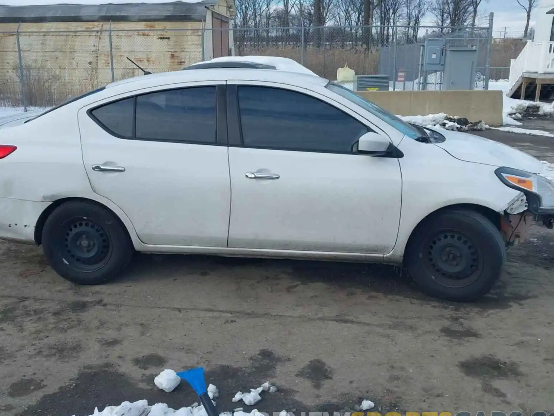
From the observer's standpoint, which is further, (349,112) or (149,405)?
(349,112)

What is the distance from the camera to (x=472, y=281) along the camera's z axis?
4.15m

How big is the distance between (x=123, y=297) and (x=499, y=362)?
2.75 m

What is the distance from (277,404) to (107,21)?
17.2 metres

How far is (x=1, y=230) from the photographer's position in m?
4.45

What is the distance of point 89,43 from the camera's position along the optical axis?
1750 cm

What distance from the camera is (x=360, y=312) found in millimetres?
4100

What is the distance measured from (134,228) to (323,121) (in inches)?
67.1

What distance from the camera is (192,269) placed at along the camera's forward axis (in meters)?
4.89

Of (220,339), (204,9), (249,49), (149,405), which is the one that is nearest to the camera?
(149,405)

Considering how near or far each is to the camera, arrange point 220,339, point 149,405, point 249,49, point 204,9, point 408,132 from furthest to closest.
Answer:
1. point 249,49
2. point 204,9
3. point 408,132
4. point 220,339
5. point 149,405

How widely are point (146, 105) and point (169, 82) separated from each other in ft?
0.85

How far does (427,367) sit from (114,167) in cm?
266

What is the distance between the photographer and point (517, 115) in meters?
16.8

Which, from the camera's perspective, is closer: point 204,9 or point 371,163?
point 371,163

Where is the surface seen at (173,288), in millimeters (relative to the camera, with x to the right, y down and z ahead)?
(-854, 661, 4507)

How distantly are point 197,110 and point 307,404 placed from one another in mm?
2369

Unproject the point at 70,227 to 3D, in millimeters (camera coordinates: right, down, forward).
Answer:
(-1666, 154, 4386)

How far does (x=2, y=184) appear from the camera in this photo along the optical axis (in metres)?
4.34

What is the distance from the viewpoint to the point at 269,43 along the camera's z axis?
23.0m

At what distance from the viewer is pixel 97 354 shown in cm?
353

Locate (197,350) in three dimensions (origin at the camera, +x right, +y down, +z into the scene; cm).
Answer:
(-52, 92, 358)
